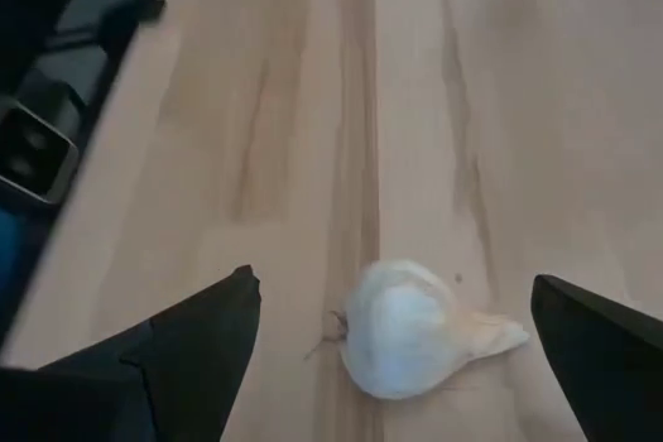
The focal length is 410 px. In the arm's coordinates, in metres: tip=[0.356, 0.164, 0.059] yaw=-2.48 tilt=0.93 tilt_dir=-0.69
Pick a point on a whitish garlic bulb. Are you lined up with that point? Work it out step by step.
Whitish garlic bulb: pixel (407, 328)
Where the gripper would land if lowered vertically: (420, 318)
Error right in the image ≈ -0.005 m
Error up in the image ≈ -0.003 m
Image right, in the arm's axes = (cos(yaw), sin(yaw)) = (cos(-2.48), sin(-2.48)) = (-0.789, -0.614)
Image up, in the arm's axes = (-sin(yaw), cos(yaw)) = (0.614, -0.789)
Move = error right · image right + error up · image up = -0.005 · (-0.789, -0.614) + (-0.003) · (0.614, -0.789) = (0.002, 0.005) m
New position = tip + move = (0.356, 0.164) + (0.002, 0.005) = (0.358, 0.169) m
Distance to move = √(0.002² + 0.005²) = 0.005 m
Lined up (within 0.02 m)? 0.005 < 0.02, so yes
